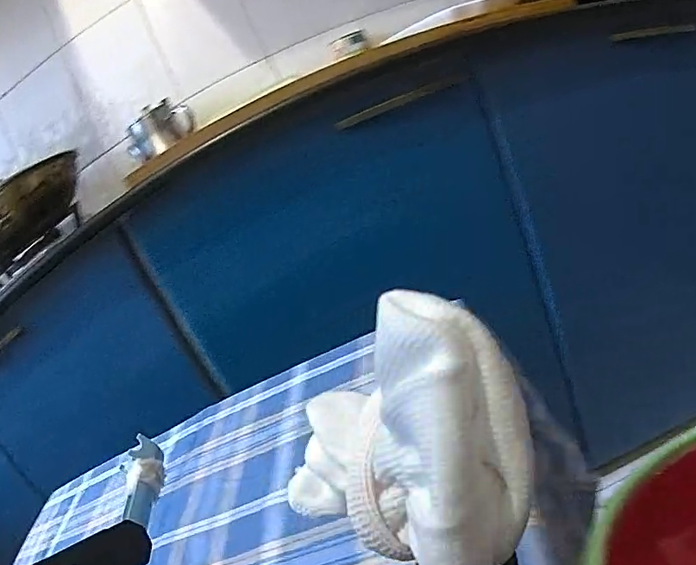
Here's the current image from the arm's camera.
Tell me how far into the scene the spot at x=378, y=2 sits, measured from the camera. 1.035m.
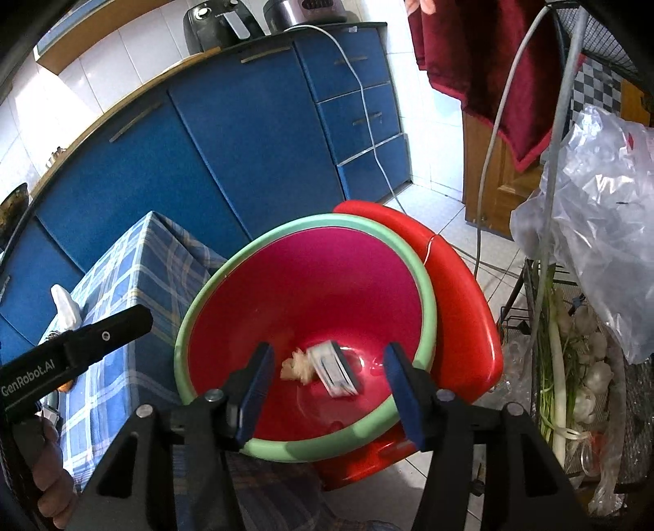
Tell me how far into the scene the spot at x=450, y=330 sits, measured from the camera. 0.191m.
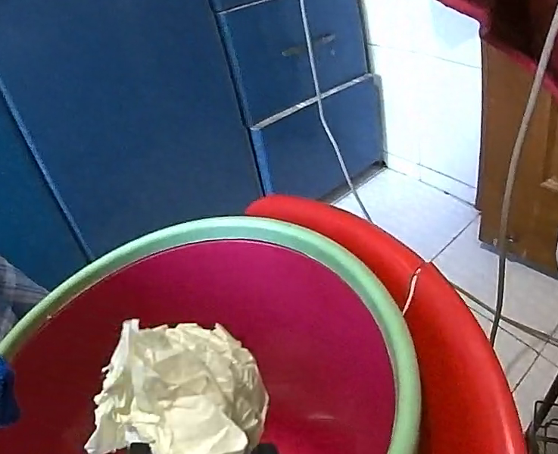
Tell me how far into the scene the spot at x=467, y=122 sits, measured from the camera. 0.968m.
